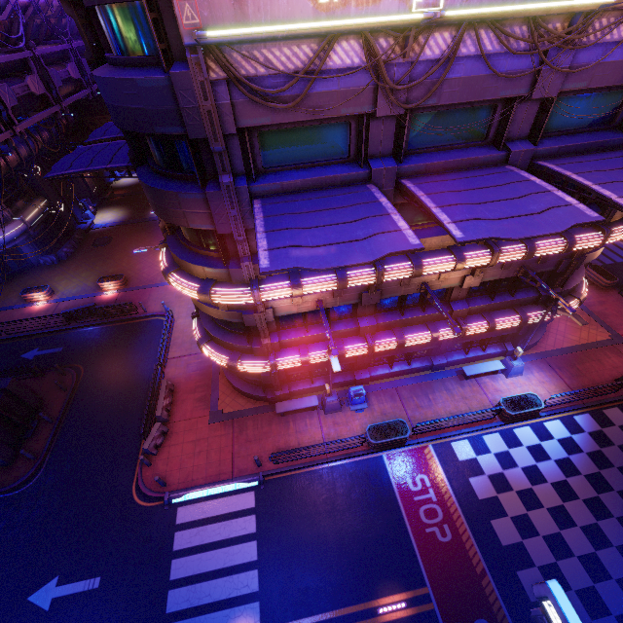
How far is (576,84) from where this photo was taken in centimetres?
977

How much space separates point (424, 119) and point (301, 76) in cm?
479

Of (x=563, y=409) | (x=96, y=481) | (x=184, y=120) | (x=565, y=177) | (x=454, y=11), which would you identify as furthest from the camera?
(x=563, y=409)

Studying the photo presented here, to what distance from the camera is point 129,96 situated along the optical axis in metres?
8.46

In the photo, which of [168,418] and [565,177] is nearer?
[565,177]

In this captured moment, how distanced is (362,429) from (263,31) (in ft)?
56.0

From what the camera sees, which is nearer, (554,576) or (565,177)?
(565,177)

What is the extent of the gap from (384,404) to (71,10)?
2071 cm

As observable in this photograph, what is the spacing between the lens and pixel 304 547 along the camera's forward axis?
1398cm

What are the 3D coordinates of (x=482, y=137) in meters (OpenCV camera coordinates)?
(6.08, -6.19, 11.09)

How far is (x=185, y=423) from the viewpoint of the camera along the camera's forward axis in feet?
60.2

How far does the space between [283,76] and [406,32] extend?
317cm

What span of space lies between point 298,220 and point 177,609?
52.9 feet

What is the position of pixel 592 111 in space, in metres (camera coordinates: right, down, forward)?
(10.07, -7.17, 11.16)

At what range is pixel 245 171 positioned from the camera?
10281mm

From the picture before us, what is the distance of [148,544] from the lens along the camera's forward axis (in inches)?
567

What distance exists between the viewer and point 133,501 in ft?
51.5

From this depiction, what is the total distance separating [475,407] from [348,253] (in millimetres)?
15160

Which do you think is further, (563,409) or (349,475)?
(563,409)

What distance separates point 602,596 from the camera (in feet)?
40.4

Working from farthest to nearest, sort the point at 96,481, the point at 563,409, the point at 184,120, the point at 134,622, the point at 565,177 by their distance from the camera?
1. the point at 563,409
2. the point at 96,481
3. the point at 134,622
4. the point at 565,177
5. the point at 184,120

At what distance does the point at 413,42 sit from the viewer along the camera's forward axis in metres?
7.90

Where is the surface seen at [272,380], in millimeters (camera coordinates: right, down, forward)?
(-2167, 3773, 17125)
